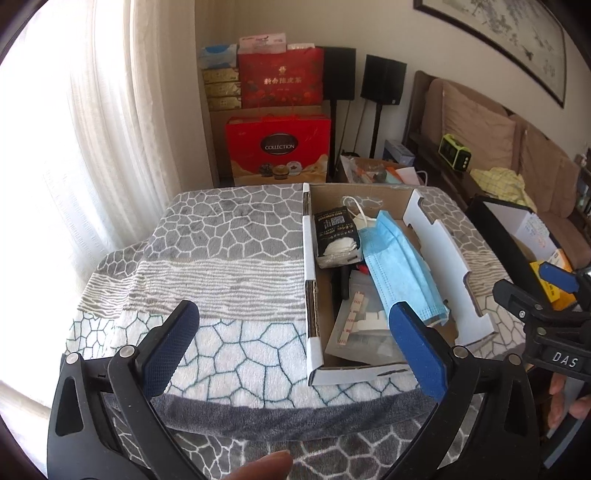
> how far away is the grey patterned blanket at (222, 251) from the surface at (409, 127)
[m] No need to be exact. Number only.
1.15
> Can you see whether the surface at (180, 192) or the surface at (132, 316) is farther from the camera?
surface at (180, 192)
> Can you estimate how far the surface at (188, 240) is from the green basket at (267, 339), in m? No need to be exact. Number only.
Can't see any green basket
> At which pixel can you see a shallow cardboard box, and how far away, in m?
(309, 259), 0.21 m
> Point to the blue face mask, then give the depth in m.
(399, 266), 0.21 m
> I'd like to know the distance between the surface at (286, 434) and the surface at (115, 155). [m] No need to be exact. Number only.
0.50
